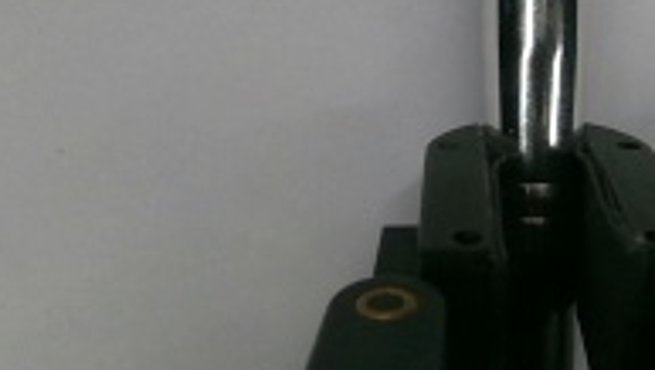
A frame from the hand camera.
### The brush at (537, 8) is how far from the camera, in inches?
3.1

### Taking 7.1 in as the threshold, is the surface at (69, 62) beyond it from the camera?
Nope.

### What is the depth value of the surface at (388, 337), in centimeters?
6.5

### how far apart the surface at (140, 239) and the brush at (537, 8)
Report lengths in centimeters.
7.2

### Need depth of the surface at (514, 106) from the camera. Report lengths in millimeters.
82

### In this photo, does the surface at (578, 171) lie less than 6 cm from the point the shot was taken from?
Nope.

